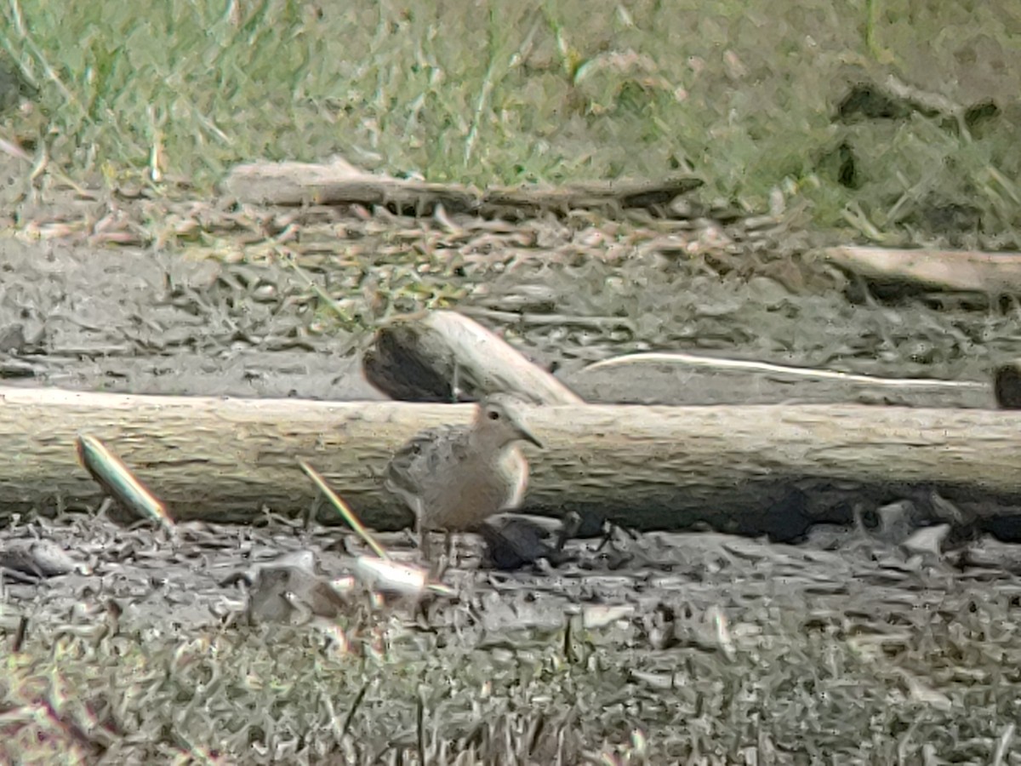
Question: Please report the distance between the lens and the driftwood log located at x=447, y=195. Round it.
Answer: 154 centimetres

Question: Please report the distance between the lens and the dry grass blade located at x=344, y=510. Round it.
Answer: 145 centimetres

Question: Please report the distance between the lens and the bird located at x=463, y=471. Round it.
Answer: 145 centimetres

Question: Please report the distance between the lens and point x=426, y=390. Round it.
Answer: 147 centimetres

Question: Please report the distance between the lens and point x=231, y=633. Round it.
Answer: 145 centimetres

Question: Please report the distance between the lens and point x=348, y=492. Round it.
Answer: 144 centimetres

